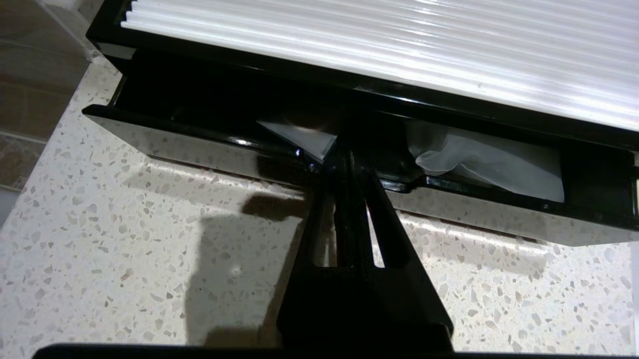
the surface at (585, 284) depth (from camera) (centimeters) = 16.3
measured depth of the surface at (94, 182) (centimeters) = 16.9
point-to-point distance the surface at (124, 301)–the surface at (585, 284) (centimeters) = 22.7
relative depth the surface at (124, 301) wrt the surface at (263, 35) (centimeters) = 3.7
the surface at (493, 146) / the surface at (94, 182) distance (centimeters) = 19.3
